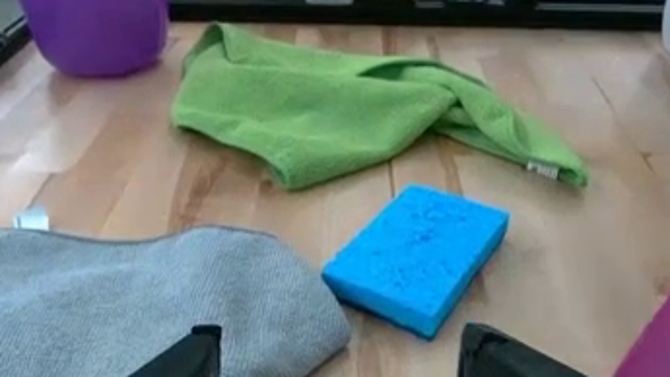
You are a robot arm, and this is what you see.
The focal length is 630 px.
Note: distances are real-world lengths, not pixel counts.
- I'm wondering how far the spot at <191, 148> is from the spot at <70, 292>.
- The distance is about 17.7 cm.
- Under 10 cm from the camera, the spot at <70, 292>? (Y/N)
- N
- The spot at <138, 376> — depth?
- It's roughly 8.1 cm from the lens.
